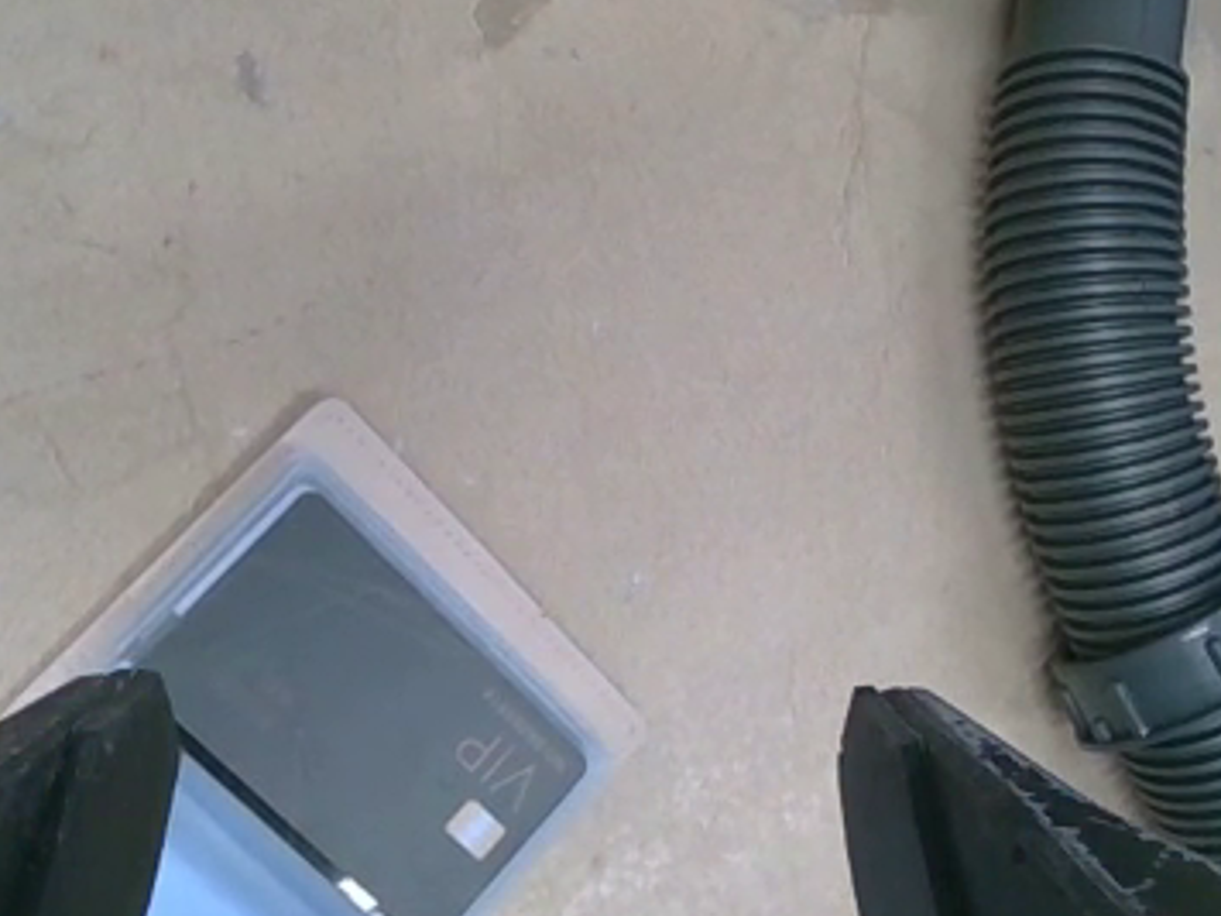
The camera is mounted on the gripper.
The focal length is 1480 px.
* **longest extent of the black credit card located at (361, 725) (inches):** 3.4
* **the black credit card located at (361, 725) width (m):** 0.054
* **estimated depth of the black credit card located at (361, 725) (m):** 0.302
